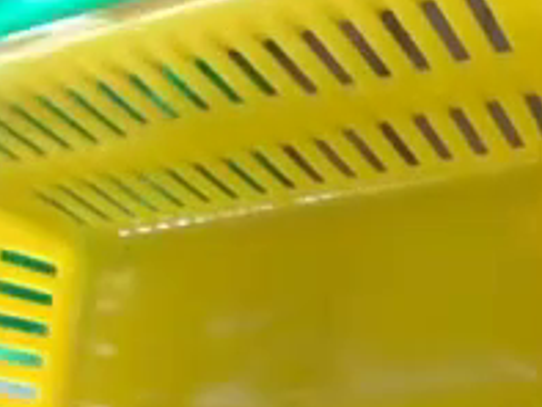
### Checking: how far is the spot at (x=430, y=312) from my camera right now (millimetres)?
It's roughly 180 millimetres from the lens.

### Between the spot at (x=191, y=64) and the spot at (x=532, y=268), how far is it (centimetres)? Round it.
7 centimetres or so.

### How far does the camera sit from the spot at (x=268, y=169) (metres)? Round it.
The spot at (x=268, y=169) sits about 0.20 metres away.

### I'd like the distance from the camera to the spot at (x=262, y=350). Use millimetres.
Looks like 200 millimetres.

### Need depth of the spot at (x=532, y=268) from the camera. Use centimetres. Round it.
I'd estimate 17 centimetres.

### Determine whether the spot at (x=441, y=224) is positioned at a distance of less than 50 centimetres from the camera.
yes

